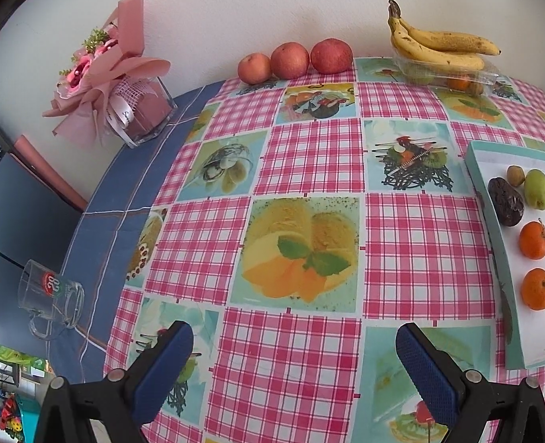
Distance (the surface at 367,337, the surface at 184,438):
0.196 m.
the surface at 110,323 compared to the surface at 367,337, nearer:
The surface at 367,337.
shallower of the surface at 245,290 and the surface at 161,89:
The surface at 245,290.
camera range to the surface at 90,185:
1.032 m.
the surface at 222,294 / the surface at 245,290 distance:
0.025 m.
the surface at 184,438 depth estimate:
0.150 m.
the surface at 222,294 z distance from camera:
0.223 m.
